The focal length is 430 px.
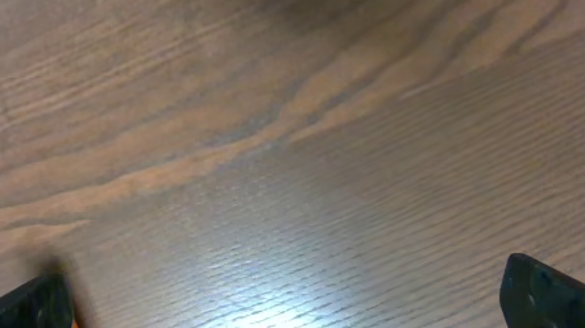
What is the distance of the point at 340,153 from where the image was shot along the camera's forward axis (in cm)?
26.6

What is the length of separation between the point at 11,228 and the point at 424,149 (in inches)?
10.81

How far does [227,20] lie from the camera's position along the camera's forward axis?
0.266 m

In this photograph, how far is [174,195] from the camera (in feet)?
0.894

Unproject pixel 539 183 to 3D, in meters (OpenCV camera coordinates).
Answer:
(0.147, 0.012, 0.260)

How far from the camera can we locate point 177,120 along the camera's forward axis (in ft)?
0.887

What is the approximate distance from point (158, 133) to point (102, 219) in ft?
0.222

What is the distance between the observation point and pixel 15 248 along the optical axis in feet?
0.919

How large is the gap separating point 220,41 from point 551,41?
0.658 feet

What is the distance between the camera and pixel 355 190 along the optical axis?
10.48 inches

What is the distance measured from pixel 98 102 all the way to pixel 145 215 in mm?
80

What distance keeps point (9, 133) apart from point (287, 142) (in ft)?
0.613

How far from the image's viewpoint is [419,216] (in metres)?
0.265

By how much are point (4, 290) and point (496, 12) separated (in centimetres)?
36.3

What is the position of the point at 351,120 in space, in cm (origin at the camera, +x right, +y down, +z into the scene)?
(3.6, -2.7, 26.5)

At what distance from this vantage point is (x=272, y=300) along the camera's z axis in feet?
0.891

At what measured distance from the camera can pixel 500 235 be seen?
26.2 cm

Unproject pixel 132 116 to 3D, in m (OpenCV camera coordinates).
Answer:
(-0.104, -0.031, 0.272)
